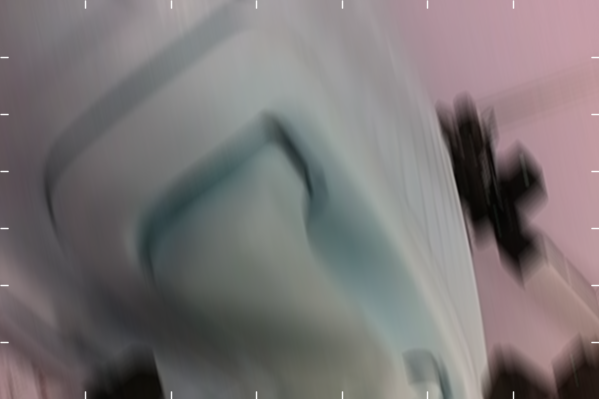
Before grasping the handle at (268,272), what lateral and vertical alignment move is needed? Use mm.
11 millimetres left / 38 millimetres up
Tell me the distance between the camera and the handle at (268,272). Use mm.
around 77 millimetres
